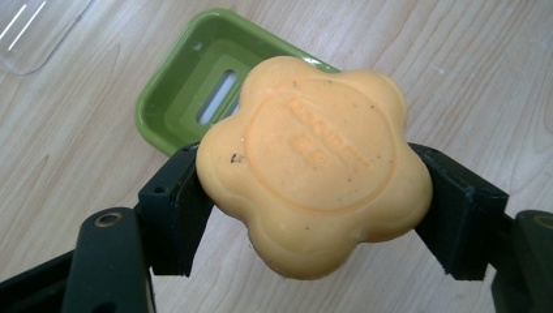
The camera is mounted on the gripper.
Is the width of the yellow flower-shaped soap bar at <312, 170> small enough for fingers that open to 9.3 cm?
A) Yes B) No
A) Yes

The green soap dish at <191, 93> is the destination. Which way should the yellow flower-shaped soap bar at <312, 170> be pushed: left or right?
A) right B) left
B) left

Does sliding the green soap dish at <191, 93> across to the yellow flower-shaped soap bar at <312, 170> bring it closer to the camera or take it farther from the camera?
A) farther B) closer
B) closer

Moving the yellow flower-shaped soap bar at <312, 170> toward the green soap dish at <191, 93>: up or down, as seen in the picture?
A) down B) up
B) up

